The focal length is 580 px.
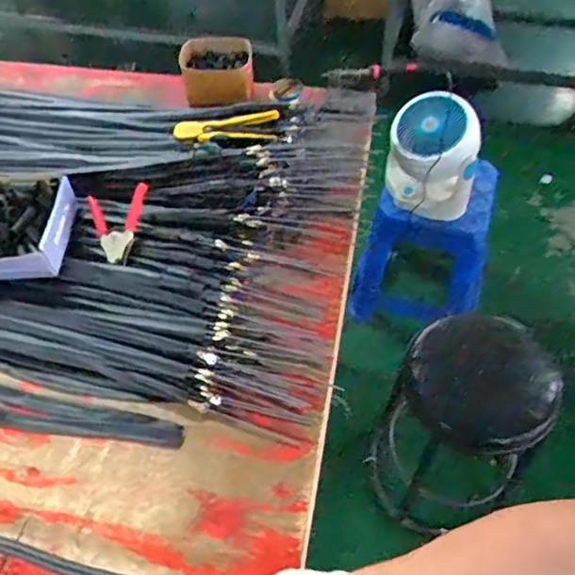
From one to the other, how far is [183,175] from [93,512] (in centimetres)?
58.3

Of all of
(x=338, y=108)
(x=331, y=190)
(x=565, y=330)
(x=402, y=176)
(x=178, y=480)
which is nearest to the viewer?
(x=178, y=480)

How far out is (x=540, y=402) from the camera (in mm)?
1046

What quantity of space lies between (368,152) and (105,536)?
832 millimetres

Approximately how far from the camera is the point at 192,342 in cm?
88.8

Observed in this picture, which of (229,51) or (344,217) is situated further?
(229,51)

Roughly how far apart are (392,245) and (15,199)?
87.7 centimetres

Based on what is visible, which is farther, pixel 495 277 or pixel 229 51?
pixel 495 277

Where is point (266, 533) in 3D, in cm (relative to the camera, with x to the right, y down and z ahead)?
(-2.8, 32.5, 76.6)

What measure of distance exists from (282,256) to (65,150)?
1.720 feet

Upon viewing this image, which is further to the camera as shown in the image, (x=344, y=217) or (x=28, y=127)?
(x=28, y=127)

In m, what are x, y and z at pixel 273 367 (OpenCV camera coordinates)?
(-0.021, 0.121, 0.885)

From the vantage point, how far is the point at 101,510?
2.610 ft

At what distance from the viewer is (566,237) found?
5.353 feet

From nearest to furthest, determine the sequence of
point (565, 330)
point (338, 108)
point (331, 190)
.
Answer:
point (331, 190)
point (338, 108)
point (565, 330)

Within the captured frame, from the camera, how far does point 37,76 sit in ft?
4.65

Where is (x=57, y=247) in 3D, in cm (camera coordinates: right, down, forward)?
(-39.4, -6.8, 99.3)

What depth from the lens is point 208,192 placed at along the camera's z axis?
104.6 cm

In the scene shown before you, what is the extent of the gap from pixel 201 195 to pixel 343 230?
26.4cm

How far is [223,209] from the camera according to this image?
3.384 ft

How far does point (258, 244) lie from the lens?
1020 mm

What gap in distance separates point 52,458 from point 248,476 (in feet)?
0.94

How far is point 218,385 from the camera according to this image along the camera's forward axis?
34.16 inches
